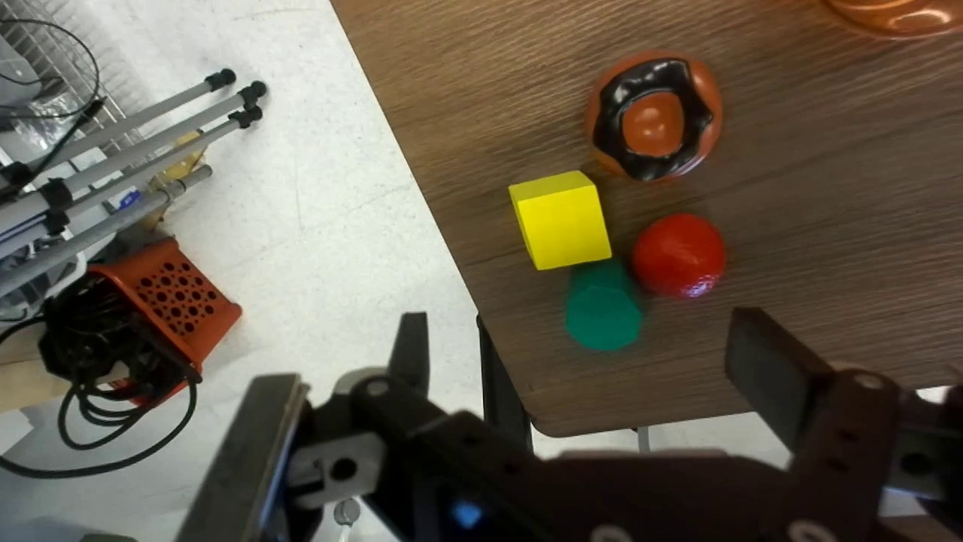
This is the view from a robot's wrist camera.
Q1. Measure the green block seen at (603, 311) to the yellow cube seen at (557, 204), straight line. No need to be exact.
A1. 6 cm

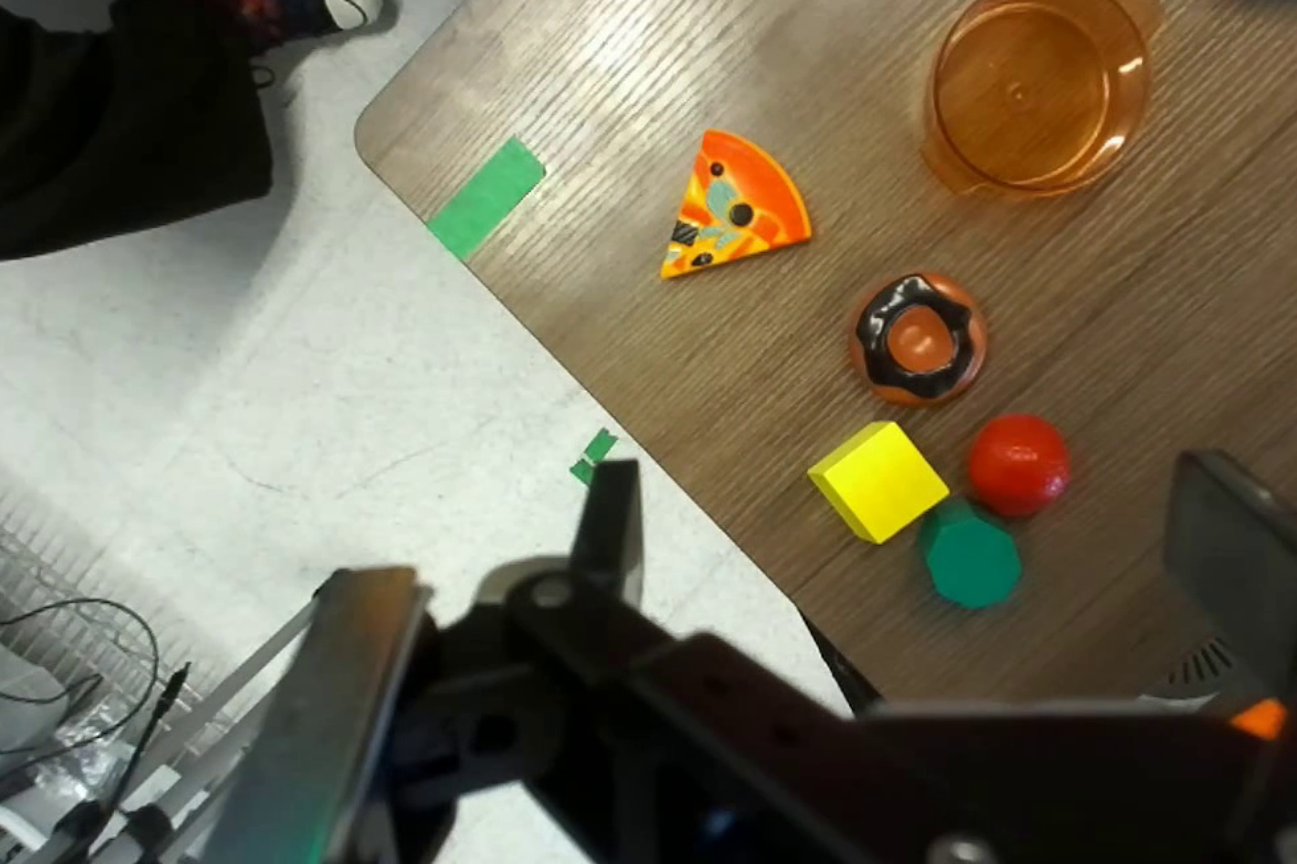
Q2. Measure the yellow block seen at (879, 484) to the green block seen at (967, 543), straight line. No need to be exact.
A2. 4 cm

